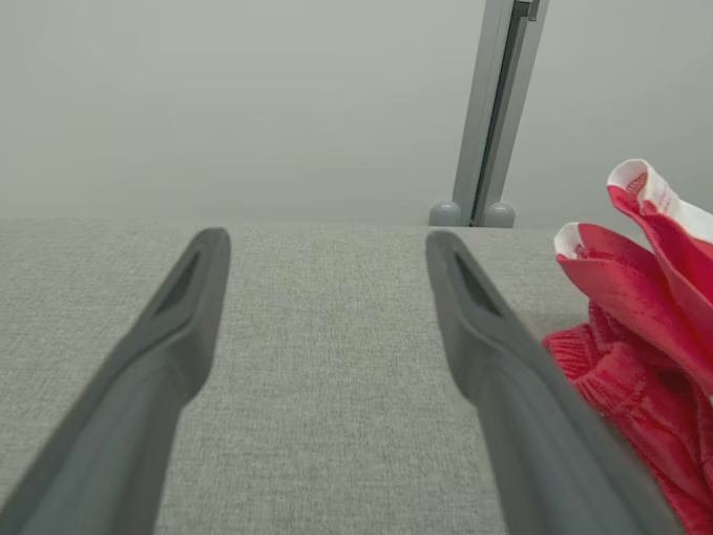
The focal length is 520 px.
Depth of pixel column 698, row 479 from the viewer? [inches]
Looks like 7.5 in.
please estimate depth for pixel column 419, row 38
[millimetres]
Estimated at 538 mm.
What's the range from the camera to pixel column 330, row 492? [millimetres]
Maybe 195 mm.
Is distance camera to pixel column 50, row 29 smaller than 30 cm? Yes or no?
no
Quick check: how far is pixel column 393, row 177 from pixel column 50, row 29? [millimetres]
Around 421 mm, point to point.
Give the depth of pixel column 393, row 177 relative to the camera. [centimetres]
Pixel column 393, row 177 sits about 63.4 cm away.
